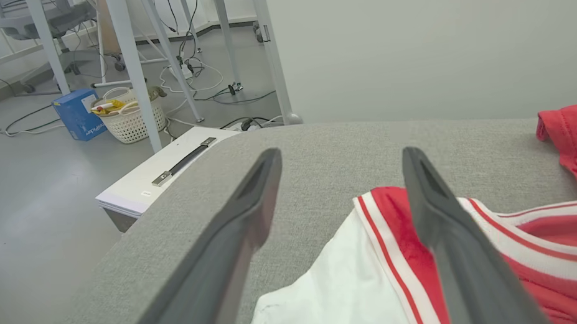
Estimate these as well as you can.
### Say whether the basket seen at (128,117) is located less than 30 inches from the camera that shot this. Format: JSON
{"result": false}

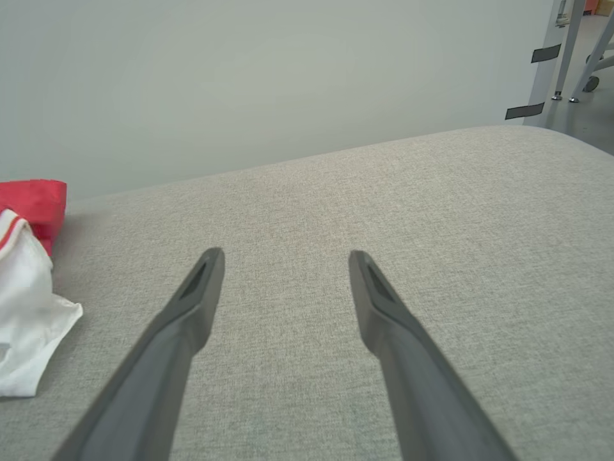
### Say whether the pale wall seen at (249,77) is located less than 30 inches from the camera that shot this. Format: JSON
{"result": true}

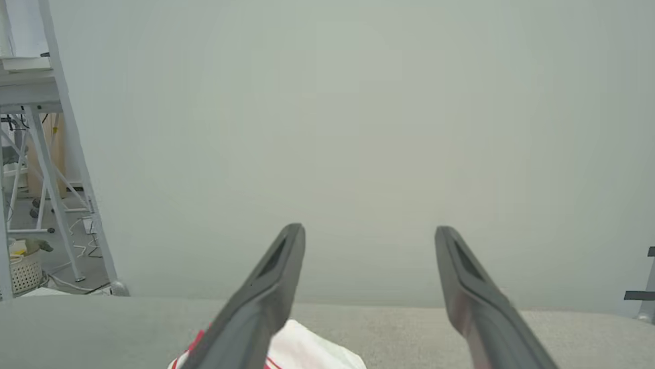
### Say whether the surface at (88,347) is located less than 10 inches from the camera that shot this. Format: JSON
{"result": false}

